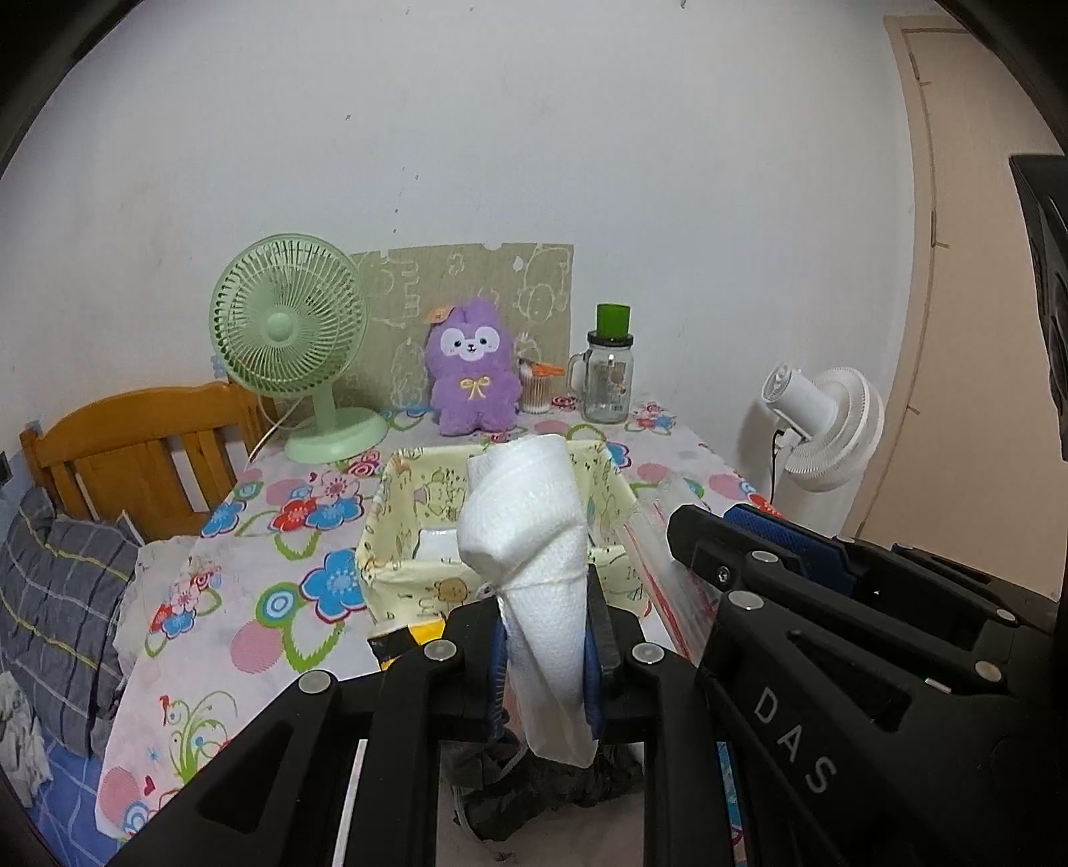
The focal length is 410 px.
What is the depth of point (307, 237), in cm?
36.9
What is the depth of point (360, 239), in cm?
55.4
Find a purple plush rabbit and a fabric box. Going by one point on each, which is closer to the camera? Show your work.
Purple plush rabbit: at (476, 389), depth ≈ 58.9 cm
Fabric box: at (424, 483), depth ≈ 37.0 cm
Comparison: 37.0 < 58.9
Closer to the camera: fabric box
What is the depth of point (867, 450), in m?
0.606
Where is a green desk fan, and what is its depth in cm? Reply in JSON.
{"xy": [287, 302], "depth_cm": 38.6}
